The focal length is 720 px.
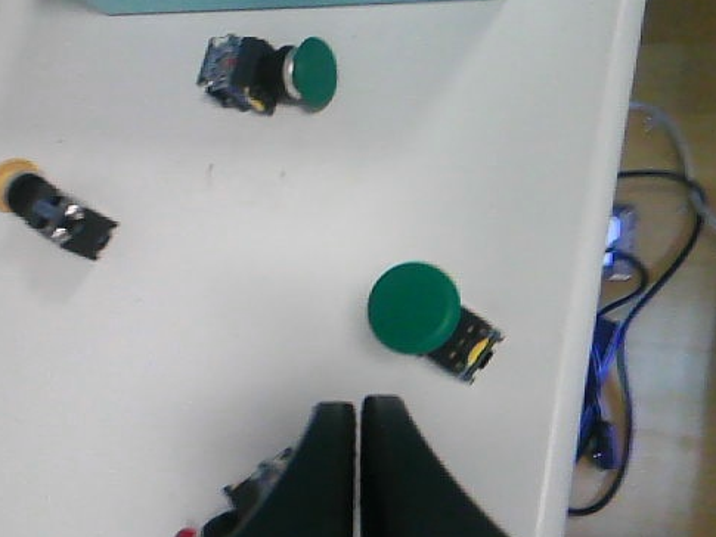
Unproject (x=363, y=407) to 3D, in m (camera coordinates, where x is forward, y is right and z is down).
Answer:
(0.118, 0.001, 0.023)

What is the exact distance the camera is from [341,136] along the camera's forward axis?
407mm

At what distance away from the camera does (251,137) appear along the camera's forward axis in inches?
17.10

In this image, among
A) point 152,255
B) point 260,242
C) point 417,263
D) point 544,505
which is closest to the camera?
point 417,263

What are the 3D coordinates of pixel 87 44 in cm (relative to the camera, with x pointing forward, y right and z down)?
(51.9, -19.2, -15.9)

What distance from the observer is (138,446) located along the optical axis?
0.406 m

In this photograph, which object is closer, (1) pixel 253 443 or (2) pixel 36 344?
(1) pixel 253 443

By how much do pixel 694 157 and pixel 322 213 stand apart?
0.894 meters

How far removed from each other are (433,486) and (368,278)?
0.951 ft

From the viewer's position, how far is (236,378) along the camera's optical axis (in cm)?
39.3

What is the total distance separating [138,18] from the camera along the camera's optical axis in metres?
0.505

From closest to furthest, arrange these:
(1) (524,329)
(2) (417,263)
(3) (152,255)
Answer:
(2) (417,263) → (1) (524,329) → (3) (152,255)

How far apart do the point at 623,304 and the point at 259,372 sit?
830 mm

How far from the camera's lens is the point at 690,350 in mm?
1030

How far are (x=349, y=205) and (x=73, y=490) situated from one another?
0.734ft

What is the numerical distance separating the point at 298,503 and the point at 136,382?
359 mm

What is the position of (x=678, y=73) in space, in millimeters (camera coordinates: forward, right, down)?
(1151, 510, -312)

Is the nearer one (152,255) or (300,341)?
(300,341)

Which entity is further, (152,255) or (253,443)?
(152,255)

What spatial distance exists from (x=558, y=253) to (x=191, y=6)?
0.966 feet

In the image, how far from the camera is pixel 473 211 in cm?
36.1

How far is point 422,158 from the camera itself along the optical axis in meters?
0.382

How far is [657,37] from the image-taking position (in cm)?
118.4
